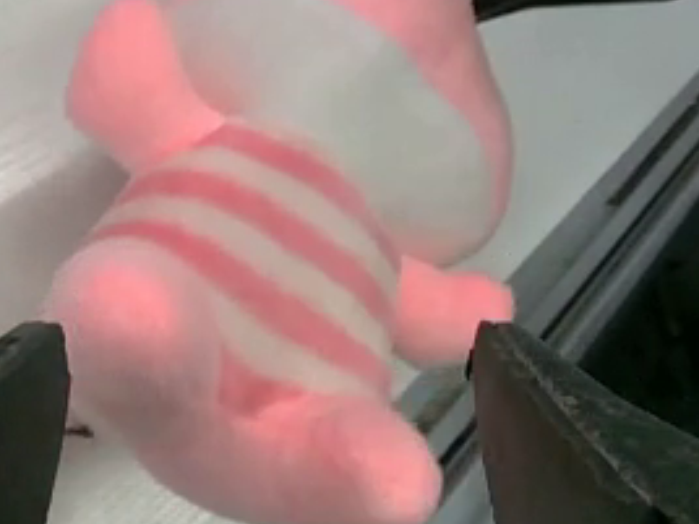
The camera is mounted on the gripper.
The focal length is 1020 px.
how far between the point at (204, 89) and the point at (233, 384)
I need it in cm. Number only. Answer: 8.0
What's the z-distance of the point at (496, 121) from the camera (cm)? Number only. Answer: 28.1
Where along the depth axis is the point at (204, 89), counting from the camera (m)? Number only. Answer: 0.254
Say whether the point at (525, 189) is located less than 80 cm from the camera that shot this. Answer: yes
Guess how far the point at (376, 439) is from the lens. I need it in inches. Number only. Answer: 8.3
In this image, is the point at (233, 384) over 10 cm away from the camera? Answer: yes
